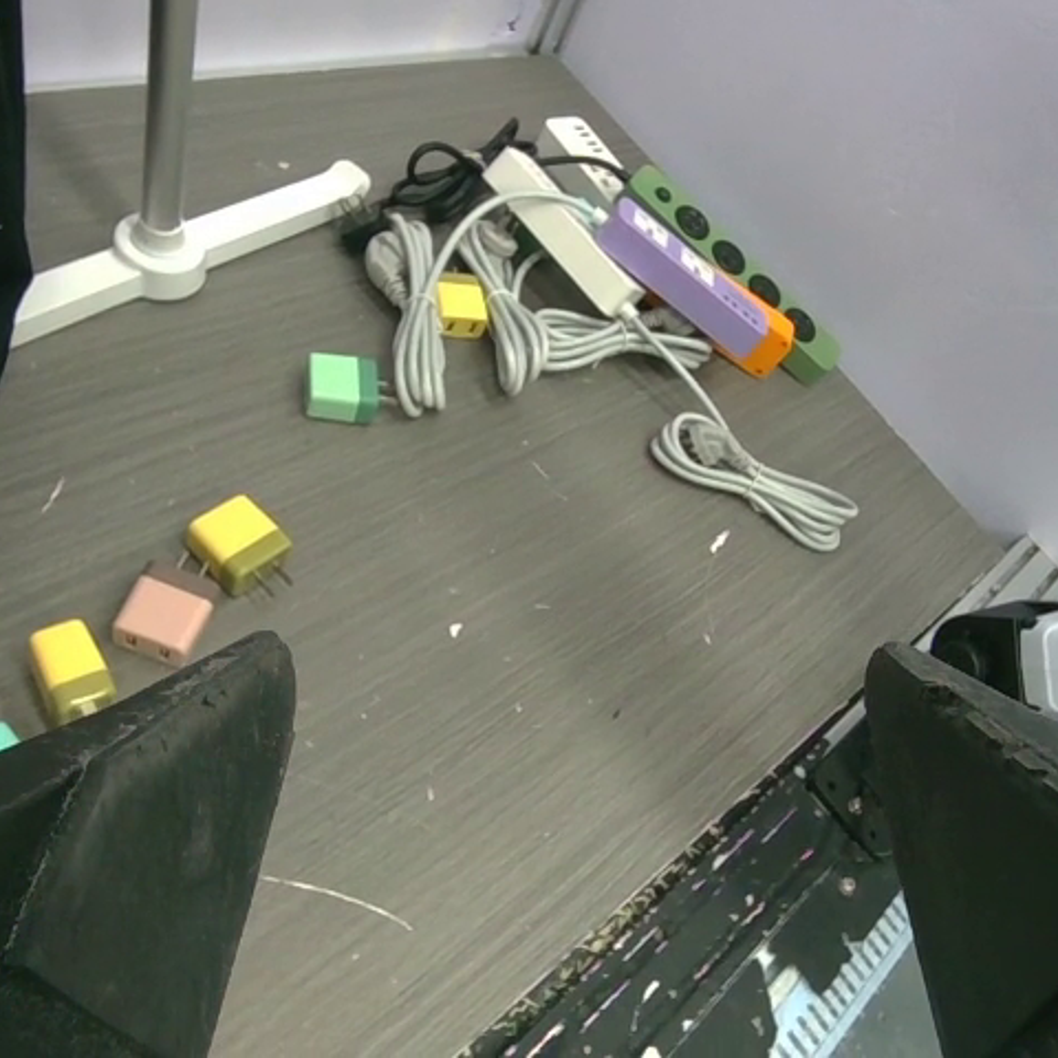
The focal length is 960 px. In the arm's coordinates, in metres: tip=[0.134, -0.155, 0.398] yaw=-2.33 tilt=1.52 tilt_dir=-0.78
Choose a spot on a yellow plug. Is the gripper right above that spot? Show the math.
Yellow plug: at (239, 545)
Where the gripper would land: (249, 1035)
Gap right in the image ≈ -0.059 m
Gap up in the image ≈ 0.240 m
Image right, in the arm's axes = (cos(yaw), sin(yaw)) = (cos(-2.33), sin(-2.33)) = (-0.688, -0.725)
Image up, in the arm's axes = (-sin(yaw), cos(yaw)) = (0.725, -0.688)
Move = gap right × image right + gap up × image up = -0.059 × (-0.688, -0.725) + 0.240 × (0.725, -0.688) = (0.215, -0.122) m
Target = tip + move = (0.134, -0.155) + (0.215, -0.122) = (0.349, -0.277) m
Length of the move = √(0.215² + (-0.122)²) = 0.247 m
Lined up (within 0.02 m)? 0.247 ≥ 0.02, so no
